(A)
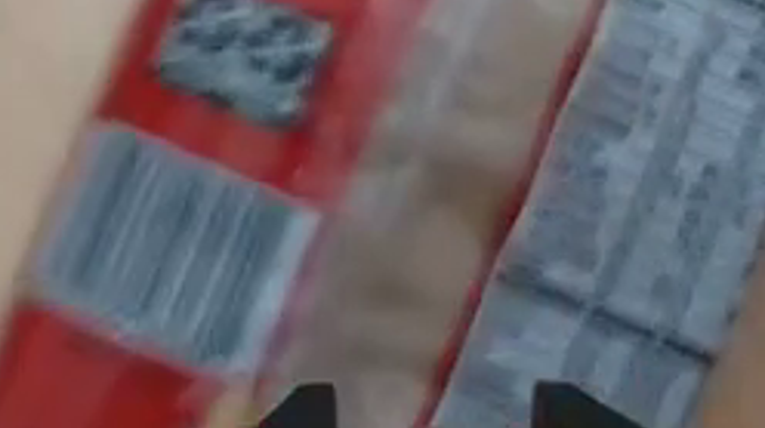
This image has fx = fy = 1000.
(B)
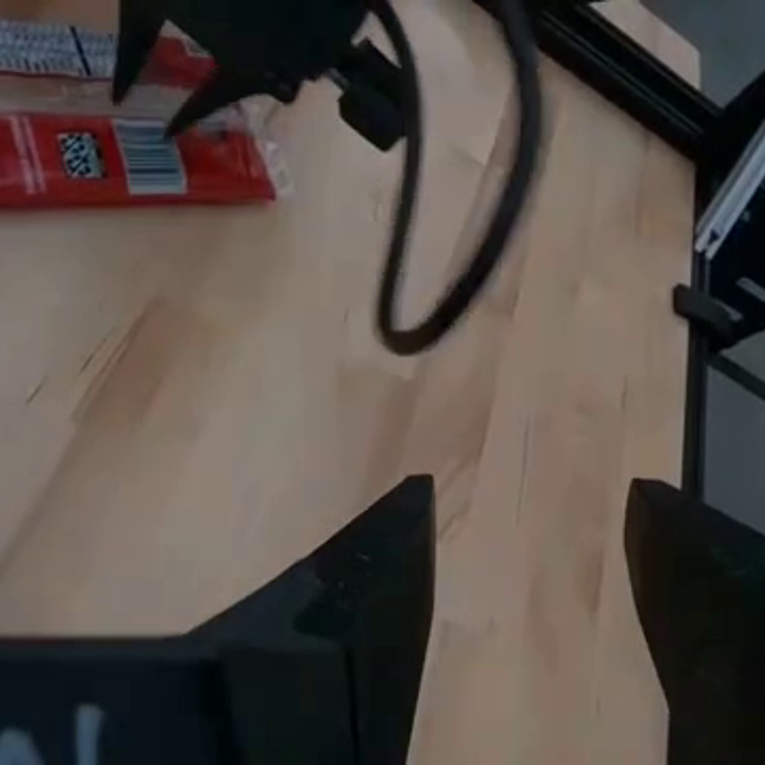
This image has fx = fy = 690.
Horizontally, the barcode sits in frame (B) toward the left.
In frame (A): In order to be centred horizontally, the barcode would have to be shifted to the right.
